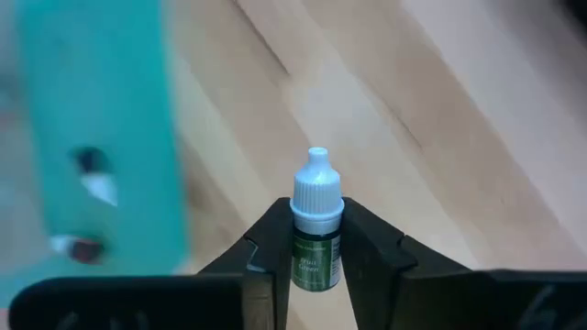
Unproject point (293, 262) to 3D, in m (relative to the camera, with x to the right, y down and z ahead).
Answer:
(0.000, 0.032, 0.098)

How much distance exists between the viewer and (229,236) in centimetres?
22.2

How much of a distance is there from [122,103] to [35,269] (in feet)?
0.685

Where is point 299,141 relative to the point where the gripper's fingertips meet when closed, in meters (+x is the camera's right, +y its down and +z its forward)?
(-0.006, -0.034, 0.088)

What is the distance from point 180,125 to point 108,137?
7.5 cm

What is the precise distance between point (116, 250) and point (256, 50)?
0.210 m

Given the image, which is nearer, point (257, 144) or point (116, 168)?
point (257, 144)

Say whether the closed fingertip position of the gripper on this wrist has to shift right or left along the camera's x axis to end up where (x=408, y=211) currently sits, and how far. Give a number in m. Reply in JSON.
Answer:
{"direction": "right", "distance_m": 0.059}

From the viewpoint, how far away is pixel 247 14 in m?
0.200

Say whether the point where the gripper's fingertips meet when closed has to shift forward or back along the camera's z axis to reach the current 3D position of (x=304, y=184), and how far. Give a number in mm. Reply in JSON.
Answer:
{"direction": "back", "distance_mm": 18}

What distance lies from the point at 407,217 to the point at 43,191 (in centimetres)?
32.7

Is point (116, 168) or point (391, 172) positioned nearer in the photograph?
point (391, 172)

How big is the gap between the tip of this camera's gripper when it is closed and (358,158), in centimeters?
8.5

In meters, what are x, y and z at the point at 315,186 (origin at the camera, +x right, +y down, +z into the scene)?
(0.007, 0.006, 0.090)

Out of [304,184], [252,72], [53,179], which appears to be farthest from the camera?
[53,179]

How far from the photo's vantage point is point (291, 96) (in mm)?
196

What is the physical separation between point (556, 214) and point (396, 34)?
129 mm

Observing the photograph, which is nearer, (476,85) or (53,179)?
(476,85)

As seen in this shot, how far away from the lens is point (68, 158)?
10.62 inches

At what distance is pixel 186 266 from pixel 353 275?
7.26 inches

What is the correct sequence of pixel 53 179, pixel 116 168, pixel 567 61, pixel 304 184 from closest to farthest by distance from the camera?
pixel 304 184 < pixel 567 61 < pixel 116 168 < pixel 53 179

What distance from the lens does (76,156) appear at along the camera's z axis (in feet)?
0.871

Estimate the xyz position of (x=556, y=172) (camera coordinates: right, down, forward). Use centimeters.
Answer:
(13.6, 0.4, 15.3)

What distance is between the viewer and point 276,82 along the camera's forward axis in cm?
19.8

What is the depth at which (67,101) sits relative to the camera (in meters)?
0.263

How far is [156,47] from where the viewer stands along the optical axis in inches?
8.91

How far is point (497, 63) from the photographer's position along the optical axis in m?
0.156
